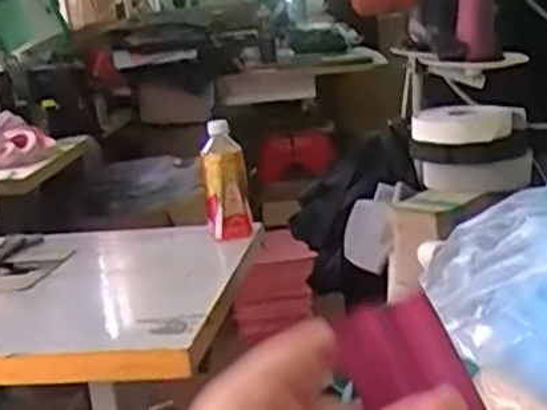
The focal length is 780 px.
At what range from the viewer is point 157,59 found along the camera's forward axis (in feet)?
9.011

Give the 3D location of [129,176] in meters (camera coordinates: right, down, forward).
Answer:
(-0.404, -0.080, 2.203)

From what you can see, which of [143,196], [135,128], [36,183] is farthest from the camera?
[135,128]

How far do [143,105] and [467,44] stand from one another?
1750mm

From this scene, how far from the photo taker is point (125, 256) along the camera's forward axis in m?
1.259

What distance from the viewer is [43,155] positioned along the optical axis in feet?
6.412

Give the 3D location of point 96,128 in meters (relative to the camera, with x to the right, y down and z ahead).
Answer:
(-0.569, -0.246, 2.524)

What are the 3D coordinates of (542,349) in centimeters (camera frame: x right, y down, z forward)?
(14.5, 7.8, 41.7)

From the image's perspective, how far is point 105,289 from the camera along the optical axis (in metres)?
1.240

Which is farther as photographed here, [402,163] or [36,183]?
[36,183]

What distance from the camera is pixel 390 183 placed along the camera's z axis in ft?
3.817

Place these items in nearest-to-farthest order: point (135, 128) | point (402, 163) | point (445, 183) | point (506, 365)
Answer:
1. point (506, 365)
2. point (445, 183)
3. point (402, 163)
4. point (135, 128)

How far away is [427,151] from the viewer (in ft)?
3.180

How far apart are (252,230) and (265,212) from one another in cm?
149.8

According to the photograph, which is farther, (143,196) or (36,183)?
(143,196)

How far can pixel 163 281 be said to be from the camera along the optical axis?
1292mm

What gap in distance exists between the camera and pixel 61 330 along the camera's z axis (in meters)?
1.183

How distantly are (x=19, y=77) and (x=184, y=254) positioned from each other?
4.418ft

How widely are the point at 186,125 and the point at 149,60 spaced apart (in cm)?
28.4

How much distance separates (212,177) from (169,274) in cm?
20.6

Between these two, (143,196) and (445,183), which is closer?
(445,183)

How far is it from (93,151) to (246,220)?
112.4 cm

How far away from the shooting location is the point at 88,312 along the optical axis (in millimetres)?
1174
